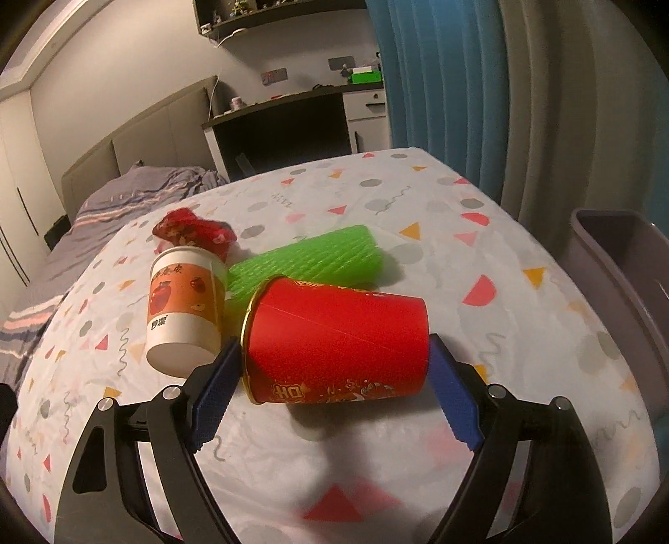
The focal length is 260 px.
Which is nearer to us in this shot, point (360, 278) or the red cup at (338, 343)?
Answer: The red cup at (338, 343).
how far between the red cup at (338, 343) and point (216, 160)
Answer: About 1328 mm.
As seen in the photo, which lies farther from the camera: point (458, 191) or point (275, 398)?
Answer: Point (458, 191).
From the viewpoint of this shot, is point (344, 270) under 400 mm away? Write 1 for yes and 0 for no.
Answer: 1
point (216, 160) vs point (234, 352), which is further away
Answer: Point (216, 160).
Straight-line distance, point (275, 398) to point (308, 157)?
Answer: About 1406 mm.
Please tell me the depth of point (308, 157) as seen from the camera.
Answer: About 1325 mm.
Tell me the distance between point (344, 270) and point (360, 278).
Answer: About 15 mm.
